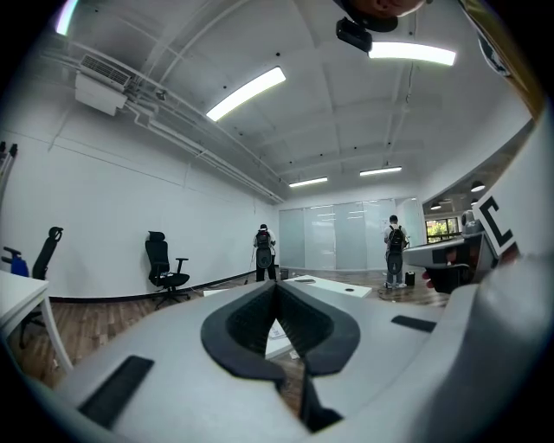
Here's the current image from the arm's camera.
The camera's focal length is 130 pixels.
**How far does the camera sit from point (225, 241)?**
312 cm

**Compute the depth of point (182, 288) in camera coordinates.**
202 cm

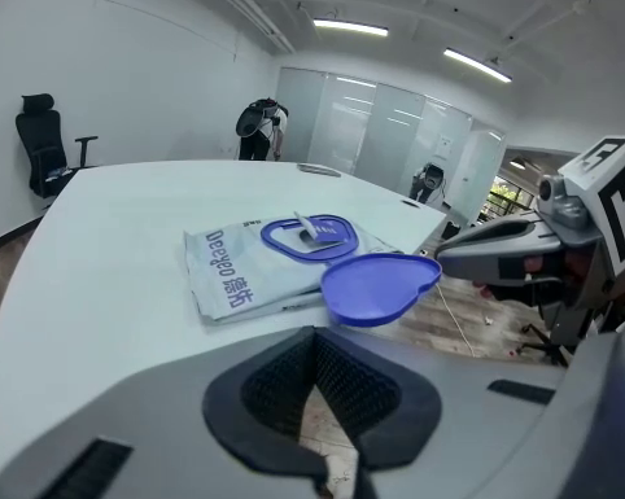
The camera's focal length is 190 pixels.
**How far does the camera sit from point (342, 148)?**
391 cm

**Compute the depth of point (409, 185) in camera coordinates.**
397 cm

